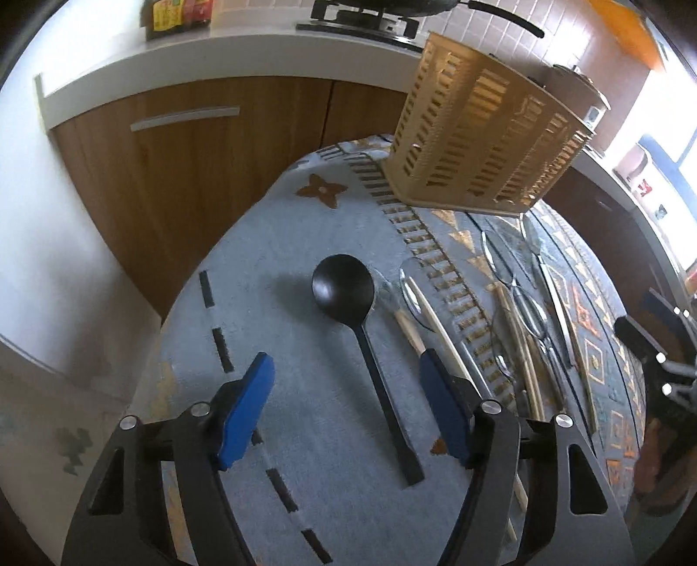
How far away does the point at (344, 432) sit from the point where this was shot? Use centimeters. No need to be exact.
Estimated at 13 centimeters.

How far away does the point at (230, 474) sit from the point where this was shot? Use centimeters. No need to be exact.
Estimated at 10 centimeters.

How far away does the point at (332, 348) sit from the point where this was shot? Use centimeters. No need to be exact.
Estimated at 15 centimeters.

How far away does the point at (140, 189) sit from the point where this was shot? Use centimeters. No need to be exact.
Estimated at 28 centimeters.

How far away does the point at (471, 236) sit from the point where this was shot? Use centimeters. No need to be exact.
Estimated at 22 centimeters.

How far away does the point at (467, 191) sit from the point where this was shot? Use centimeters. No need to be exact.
Estimated at 22 centimeters.

